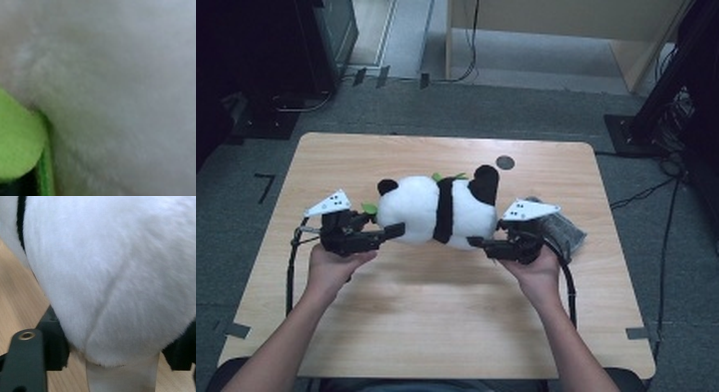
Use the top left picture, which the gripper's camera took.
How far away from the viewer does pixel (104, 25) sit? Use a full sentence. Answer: The distance between the camera and pixel (104, 25) comes out to 2.9 inches.
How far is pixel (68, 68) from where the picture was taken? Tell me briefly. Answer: The camera sees pixel (68, 68) at a depth of 3.0 inches.
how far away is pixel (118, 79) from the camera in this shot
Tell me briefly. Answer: Pixel (118, 79) has a depth from the camera of 2.9 inches.
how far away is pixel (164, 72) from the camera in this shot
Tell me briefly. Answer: The depth of pixel (164, 72) is 2.9 inches.
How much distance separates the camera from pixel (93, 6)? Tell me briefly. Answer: Pixel (93, 6) has a depth from the camera of 2.9 inches.
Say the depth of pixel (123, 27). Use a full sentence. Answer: The estimated depth of pixel (123, 27) from the camera is 2.8 inches.
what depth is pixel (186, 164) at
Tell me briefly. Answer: Pixel (186, 164) appears at a camera distance of 3.0 inches.
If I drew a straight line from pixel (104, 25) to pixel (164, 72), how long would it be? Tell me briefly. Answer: The distance separating pixel (104, 25) and pixel (164, 72) is roughly 0.6 inches.
